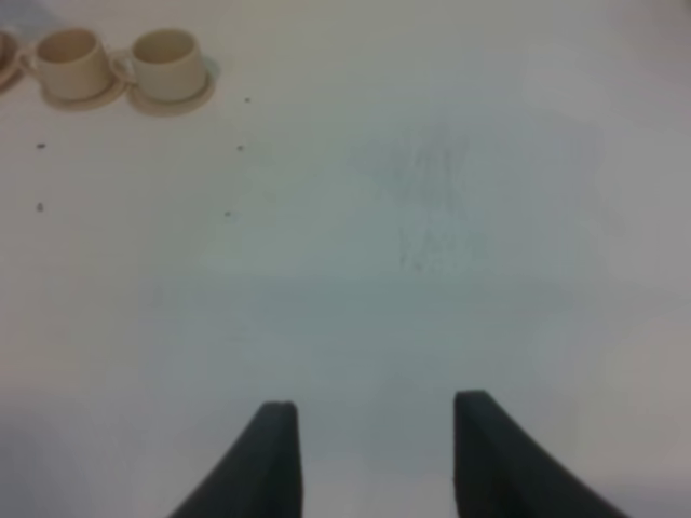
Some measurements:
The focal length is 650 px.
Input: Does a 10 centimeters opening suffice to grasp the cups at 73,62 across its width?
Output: Yes.
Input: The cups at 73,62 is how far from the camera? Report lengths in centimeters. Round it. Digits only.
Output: 49
